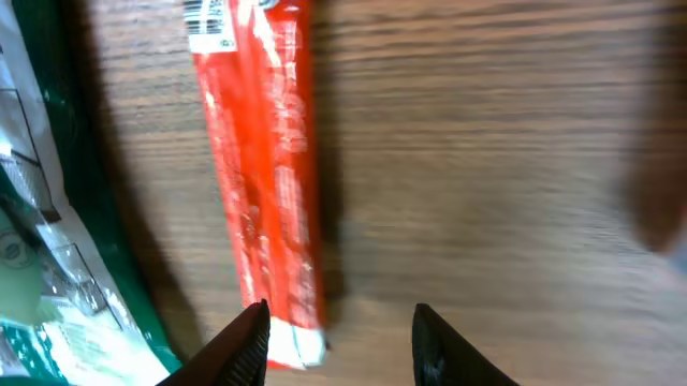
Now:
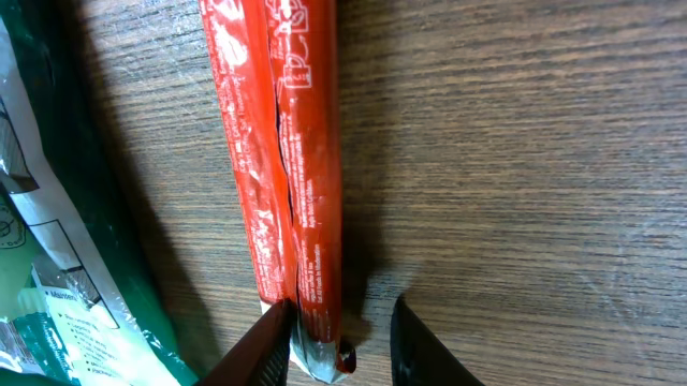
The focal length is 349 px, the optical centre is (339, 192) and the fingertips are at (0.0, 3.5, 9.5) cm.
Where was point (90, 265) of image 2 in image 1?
[100, 278]
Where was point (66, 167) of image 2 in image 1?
[79, 197]
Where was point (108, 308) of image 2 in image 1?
[114, 313]
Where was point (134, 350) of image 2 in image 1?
[132, 346]
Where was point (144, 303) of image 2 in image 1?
[140, 307]
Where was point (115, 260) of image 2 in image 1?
[119, 272]
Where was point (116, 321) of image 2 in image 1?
[119, 323]
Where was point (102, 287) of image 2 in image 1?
[109, 296]
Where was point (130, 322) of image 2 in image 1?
[131, 323]
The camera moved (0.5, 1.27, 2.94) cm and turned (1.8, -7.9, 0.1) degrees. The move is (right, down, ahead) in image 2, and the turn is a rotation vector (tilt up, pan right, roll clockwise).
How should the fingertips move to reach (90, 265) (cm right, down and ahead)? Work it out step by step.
Same point in image 1: (100, 278)
Lens distortion: small
Without the rotation = (100, 278) rotated by (-1.8, 7.9, -0.1) degrees = (164, 283)
Disparity in x = 164 - 90 = 74 px
Pixels from centre = 164 - 339 = -175 px
Depth = (focal length · move right - pixels from centre · move ahead) / disparity = (349 · 0.5 - (-175) · 2.94) / 74 = (174.5 - (-514.5)) / 74 = 689 / 74 = 9.3 cm
Right of the camera = (x - centre x) · depth / focal length = (90 - 339) · 9.3 / 349 = -6.6 cm
Down from the camera = (y - centre y) · depth / focal length = (265 - 192) · 9.3 / 349 = 1.9 cm
Offset = (right, down, depth) - fingertips = (-6.6, 1.9, 9.3) - (0.0, 3.5, 9.5) = (-6.6, -1.6, -0.2) cm
If I closed now, would that point be between the fingertips? no
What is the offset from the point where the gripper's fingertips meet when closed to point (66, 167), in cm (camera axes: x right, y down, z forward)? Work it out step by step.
Same point in image 1: (79, 197)
Lens distortion: small
Without the rotation = (79, 197) rotated by (-1.8, 7.9, -0.1) degrees = (147, 207)
Disparity in x = 147 - 66 = 81 px
Pixels from centre = 147 - 339 = -192 px
Depth = (focal length · move right - pixels from centre · move ahead) / disparity = (349 · 0.5 - (-192) · 2.94) / 81 = (174.5 - (-564.48)) / 81 = 738.98 / 81 = 9.1 cm
Right of the camera = (x - centre x) · depth / focal length = (66 - 339) · 9.1 / 349 = -7.1 cm
Down from the camera = (y - centre y) · depth / focal length = (167 - 192) · 9.1 / 349 = -0.7 cm
Offset = (right, down, depth) - fingertips = (-7.1, -0.7, 9.1) - (0.0, 3.5, 9.5) = (-7.1, -4.2, -0.4) cm
If I closed now, would that point be between the fingertips? no
